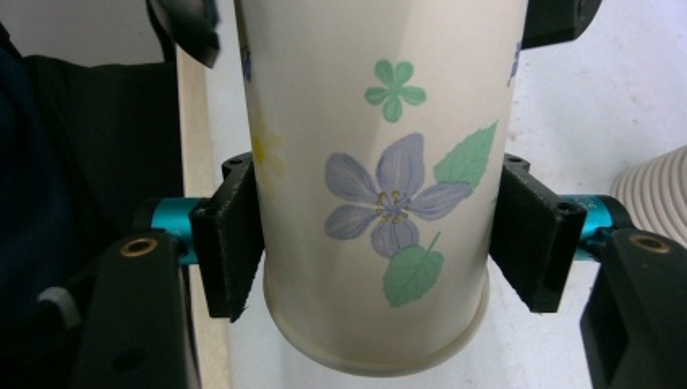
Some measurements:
Query: Which sits further from the lens, the surface at 102,21 or the surface at 597,232?
1. the surface at 597,232
2. the surface at 102,21
Result: 2
Query: Which sits further from the lens, the surface at 622,167 or the surface at 145,287?
1. the surface at 145,287
2. the surface at 622,167
Result: 2
Query: Which sits further from the lens, the surface at 490,329 or the surface at 477,125?
1. the surface at 477,125
2. the surface at 490,329
Result: 2
Query: How far from the camera would you say the surface at 610,294 is?
1. 6.8 centimetres
2. 4.5 centimetres
3. 3.0 centimetres
Result: 1
Query: Between the surface at 610,294 and the surface at 102,21, what's the distance?
1. 124.9 centimetres
2. 217.9 centimetres
Result: 1
